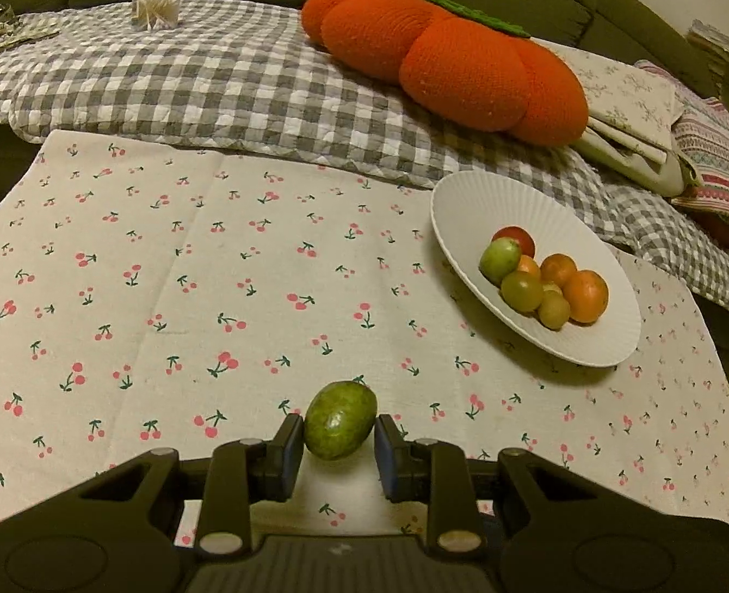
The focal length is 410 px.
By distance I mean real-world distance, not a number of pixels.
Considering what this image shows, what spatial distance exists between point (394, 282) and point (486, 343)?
0.078 metres

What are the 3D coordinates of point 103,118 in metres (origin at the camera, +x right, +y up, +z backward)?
(-0.240, 0.173, -0.297)

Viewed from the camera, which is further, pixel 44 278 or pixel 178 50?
pixel 178 50

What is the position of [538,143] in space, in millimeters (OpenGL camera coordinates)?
(192, 170, -396)

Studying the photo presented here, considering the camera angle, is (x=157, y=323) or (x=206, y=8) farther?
(x=206, y=8)

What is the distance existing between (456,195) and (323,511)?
0.265m

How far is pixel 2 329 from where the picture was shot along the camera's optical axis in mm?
173

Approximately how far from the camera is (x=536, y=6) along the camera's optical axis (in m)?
0.649

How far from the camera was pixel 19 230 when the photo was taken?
0.222 m

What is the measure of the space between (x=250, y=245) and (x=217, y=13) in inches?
20.82

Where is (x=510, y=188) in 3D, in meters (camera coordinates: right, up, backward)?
(0.144, 0.108, -0.373)

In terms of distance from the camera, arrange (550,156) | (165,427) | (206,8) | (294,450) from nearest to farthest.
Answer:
(294,450) < (165,427) < (550,156) < (206,8)

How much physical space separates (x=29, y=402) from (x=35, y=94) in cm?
33.2

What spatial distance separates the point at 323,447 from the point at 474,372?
5.72 inches

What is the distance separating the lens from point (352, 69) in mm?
389

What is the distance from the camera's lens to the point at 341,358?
23.5 centimetres

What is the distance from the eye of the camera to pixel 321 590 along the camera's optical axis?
0.047 m

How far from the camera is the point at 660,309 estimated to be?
1.299 ft

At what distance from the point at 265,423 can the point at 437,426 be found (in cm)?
9.7

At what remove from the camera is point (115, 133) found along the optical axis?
30.8 centimetres

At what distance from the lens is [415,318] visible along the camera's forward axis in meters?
0.271

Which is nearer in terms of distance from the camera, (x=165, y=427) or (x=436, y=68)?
(x=165, y=427)

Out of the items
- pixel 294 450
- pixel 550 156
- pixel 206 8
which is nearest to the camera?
pixel 294 450
